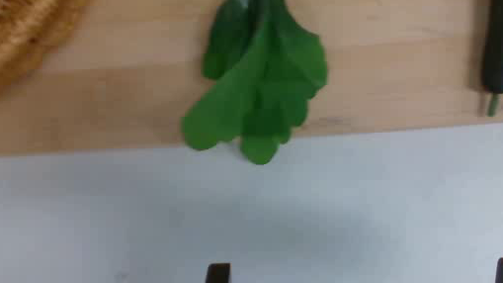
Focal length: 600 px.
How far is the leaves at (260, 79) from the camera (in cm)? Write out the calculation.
Real span ≈ 8.1 cm
Endpoints: (239, 148), (285, 0)
Apparent span = √((285 - 239)² + (148 - 0)²) = 155 px
Depth = focal length × real span / apparent span = 600 × 8.1 / 155 = 31.4 cm
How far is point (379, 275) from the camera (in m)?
0.324
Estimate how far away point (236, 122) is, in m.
0.318
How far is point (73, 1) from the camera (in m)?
0.329
